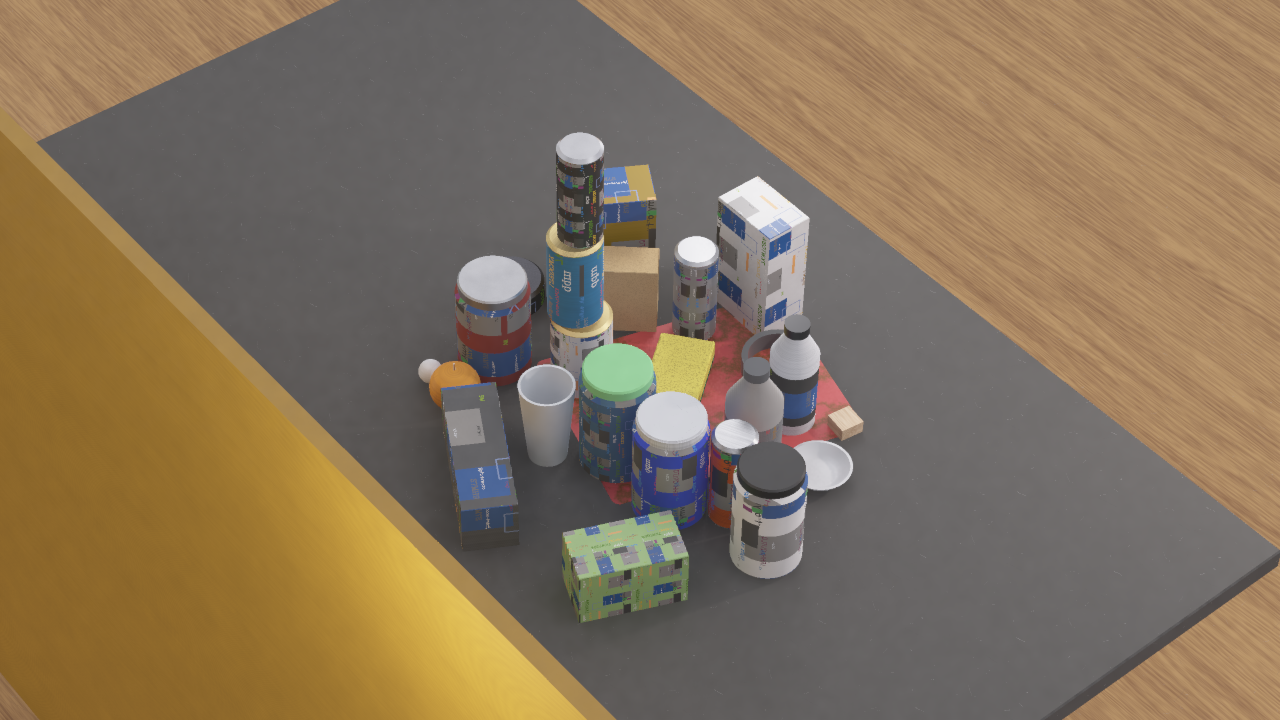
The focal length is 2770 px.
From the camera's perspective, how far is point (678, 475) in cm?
307.2

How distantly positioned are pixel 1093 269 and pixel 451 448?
6.154 feet

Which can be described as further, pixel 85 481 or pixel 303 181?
pixel 303 181

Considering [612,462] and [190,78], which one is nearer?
[612,462]

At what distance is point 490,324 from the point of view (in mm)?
3220

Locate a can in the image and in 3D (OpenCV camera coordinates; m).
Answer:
(574, 282), at (-0.075, -0.088, 3.156)

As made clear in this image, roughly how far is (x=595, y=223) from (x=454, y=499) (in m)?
0.36

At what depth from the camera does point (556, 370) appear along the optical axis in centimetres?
317.1

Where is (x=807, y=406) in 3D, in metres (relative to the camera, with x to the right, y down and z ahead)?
(0.195, 0.054, 3.223)

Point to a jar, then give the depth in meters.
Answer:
(670, 457), 3.050 meters

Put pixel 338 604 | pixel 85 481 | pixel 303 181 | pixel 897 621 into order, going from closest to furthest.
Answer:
pixel 338 604 → pixel 897 621 → pixel 85 481 → pixel 303 181

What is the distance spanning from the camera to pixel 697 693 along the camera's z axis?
298.2 centimetres

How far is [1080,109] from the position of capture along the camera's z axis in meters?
5.01

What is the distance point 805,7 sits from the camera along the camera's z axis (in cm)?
520.6

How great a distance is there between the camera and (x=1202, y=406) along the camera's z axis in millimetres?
4487

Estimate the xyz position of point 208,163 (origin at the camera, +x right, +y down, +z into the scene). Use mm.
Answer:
(-557, -254, 3577)

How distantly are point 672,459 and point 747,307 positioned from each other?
1.175 feet

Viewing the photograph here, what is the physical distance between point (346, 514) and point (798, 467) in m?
0.59

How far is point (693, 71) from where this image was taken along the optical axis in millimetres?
5069
